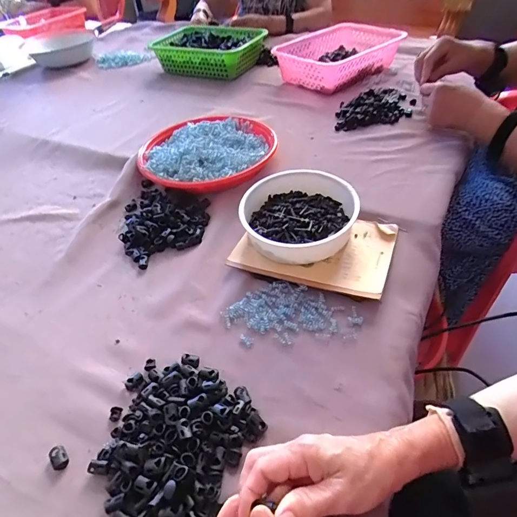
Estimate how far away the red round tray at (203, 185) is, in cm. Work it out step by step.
Opposite edges: (137, 157), (276, 150)
True size ≈ 26.1 cm
Size in the image = sqrt((276 - 137)^2 + (157 - 150)^2) = 139 px
Focal length ≈ 370 px
Distance from the camera = focal length * true size / size in the image = 370 * 26.1 / 139 = 69.5 cm
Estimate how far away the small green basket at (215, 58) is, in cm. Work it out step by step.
Opposite edges: (148, 47), (259, 54)
True size ≈ 31.7 cm
Size in the image = sqrt((259 - 148)^2 + (54 - 47)^2) = 111 px
Distance from the camera = focal length * true size / size in the image = 370 * 31.7 / 111 = 105.7 cm
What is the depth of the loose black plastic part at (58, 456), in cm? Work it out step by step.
Opposite edges: (54, 446), (62, 470)
True size ≈ 2.4 cm
Size in the image = sqrt((62 - 54)^2 + (470 - 446)^2) = 25 px
Distance from the camera = focal length * true size / size in the image = 370 * 2.4 / 25 = 35.5 cm
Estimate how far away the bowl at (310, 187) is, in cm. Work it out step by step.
Opposite edges: (238, 210), (360, 210)
True size ≈ 17.6 cm
Size in the image = 360 - 238 = 122 px
Distance from the camera = focal length * true size / size in the image = 370 * 17.6 / 122 = 53.4 cm
